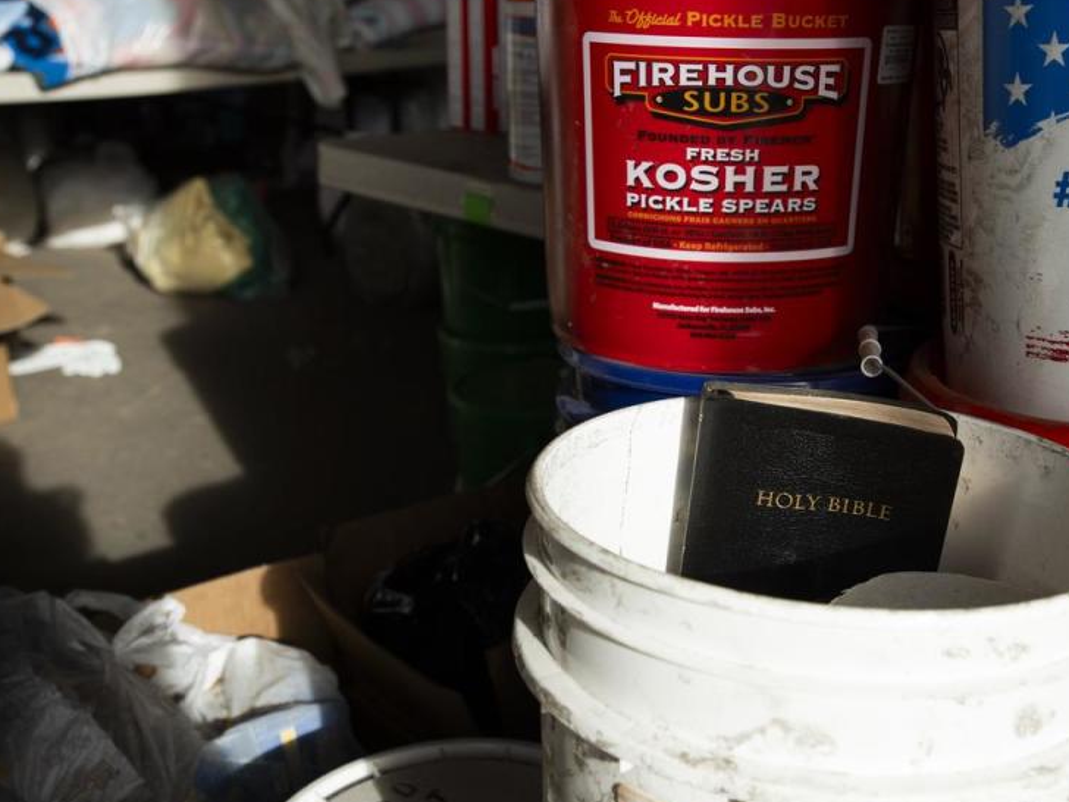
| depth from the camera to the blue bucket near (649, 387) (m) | 1.36 |
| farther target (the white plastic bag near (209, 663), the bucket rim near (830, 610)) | white plastic bag |
